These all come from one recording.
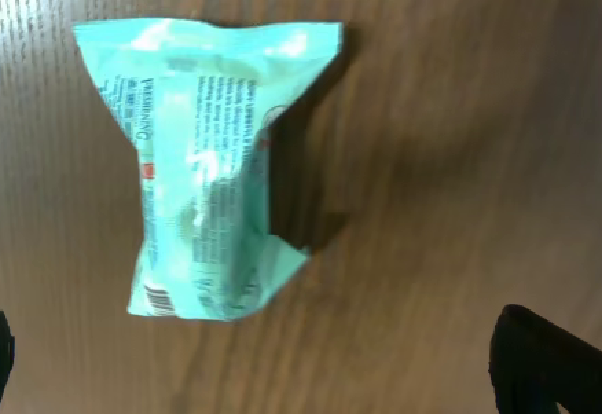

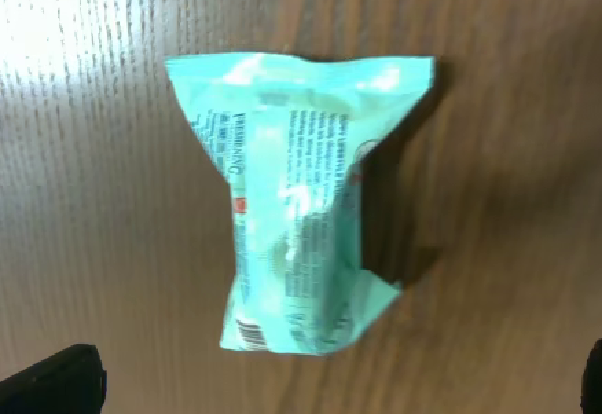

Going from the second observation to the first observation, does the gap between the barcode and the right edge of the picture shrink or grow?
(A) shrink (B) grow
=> B
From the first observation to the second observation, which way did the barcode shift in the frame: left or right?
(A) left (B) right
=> B
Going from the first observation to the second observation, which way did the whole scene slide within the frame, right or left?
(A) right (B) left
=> A
